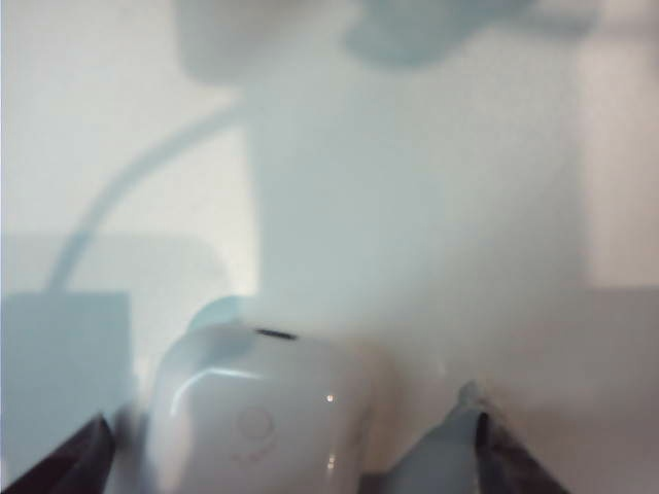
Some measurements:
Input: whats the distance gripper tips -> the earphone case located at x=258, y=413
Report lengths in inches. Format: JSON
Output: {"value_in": 0.6}
